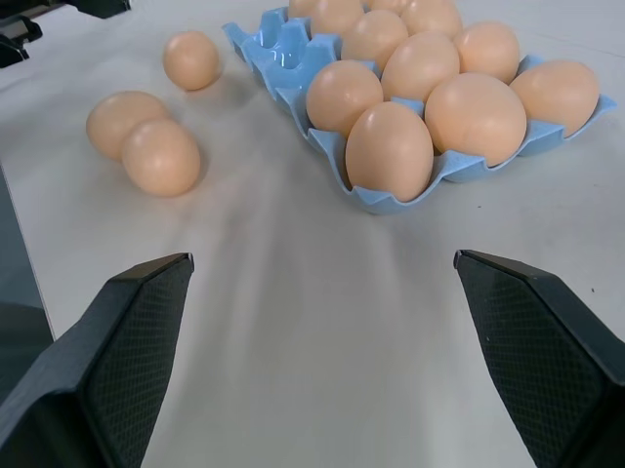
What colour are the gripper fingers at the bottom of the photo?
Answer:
The gripper fingers are black.
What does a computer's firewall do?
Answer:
A firewall monitors network traffic and blocks connections that aren't allowed.
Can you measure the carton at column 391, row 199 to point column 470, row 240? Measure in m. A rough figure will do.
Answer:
About 0.05 m
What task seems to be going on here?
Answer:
It looks like eggs are being moved between the table and a holder.
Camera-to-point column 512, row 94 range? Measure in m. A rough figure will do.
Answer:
About 0.17 m
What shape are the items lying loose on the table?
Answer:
They are rounded and egg-shaped.
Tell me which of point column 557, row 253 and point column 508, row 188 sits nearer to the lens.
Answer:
Point column 557, row 253
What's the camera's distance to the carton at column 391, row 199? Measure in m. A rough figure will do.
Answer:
About 0.16 m
